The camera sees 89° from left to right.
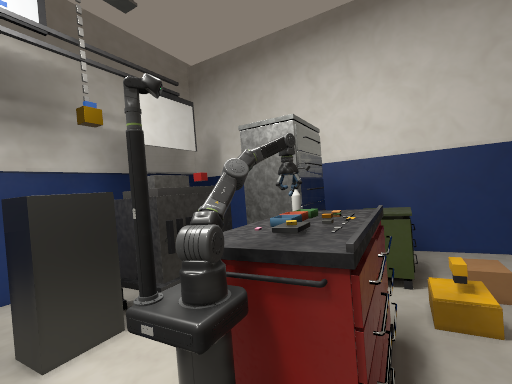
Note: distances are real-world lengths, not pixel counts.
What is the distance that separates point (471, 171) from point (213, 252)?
441.7cm

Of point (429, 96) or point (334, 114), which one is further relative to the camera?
point (334, 114)

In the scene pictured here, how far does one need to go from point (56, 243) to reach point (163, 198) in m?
0.880

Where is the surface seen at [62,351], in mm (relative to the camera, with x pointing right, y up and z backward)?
(-1425, -1174, -1928)

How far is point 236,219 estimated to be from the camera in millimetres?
5795

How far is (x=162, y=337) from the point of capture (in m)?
0.709

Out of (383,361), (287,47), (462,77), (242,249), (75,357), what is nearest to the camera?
(242,249)

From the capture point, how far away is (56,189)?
373.6 cm

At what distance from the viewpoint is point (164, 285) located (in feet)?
7.869

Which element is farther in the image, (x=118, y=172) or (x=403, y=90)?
(x=118, y=172)

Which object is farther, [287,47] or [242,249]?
[287,47]

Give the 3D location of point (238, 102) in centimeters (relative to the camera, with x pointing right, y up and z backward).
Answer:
(-37.9, 193.9, -567.4)

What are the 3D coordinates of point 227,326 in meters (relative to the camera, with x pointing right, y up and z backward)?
(-0.080, -0.379, -0.739)

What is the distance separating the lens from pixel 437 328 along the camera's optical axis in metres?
1.986

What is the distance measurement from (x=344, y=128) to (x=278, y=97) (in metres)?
1.471

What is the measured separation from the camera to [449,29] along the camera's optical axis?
3.841 m

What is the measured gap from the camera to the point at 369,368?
88.1cm

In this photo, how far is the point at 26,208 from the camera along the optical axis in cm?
181.4

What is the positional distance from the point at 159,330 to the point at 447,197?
4.483 metres

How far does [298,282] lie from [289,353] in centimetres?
29.7

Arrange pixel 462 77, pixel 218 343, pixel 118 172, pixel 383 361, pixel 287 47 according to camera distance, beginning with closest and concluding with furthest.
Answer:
pixel 218 343, pixel 383 361, pixel 462 77, pixel 118 172, pixel 287 47

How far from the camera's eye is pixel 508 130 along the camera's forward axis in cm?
357.9

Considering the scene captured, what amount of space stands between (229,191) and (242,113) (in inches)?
196.94
